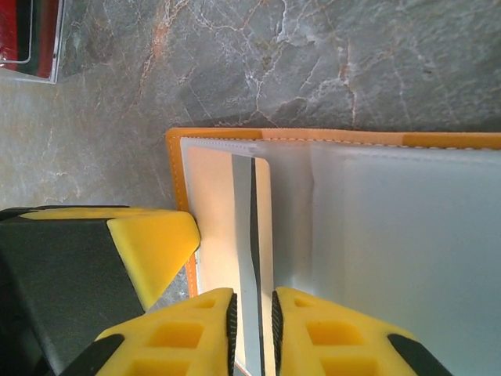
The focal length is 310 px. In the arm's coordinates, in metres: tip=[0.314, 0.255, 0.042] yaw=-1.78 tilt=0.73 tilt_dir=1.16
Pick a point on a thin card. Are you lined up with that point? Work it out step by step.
Thin card: at (252, 227)
Going straight down, the gripper lands at: (272, 287)
Error right in the image ~ -0.011 m
Error up in the image ~ 0.018 m
Image right, in the arm's axes = (cos(yaw), sin(yaw)) = (cos(-1.78), sin(-1.78)) = (-0.208, -0.978)
Image up, in the arm's axes = (-sin(yaw), cos(yaw)) = (0.978, -0.208)
Move = error right * image right + error up * image up = -0.011 * (-0.208, -0.978) + 0.018 * (0.978, -0.208) = (0.020, 0.007) m
Target = tip + move = (0.314, 0.255) + (0.020, 0.007) = (0.334, 0.262) m
Length of the move = sqrt(0.020**2 + 0.007**2) = 0.021 m
Lined up (within 0.02 m)? 0.021 >= 0.02, so no
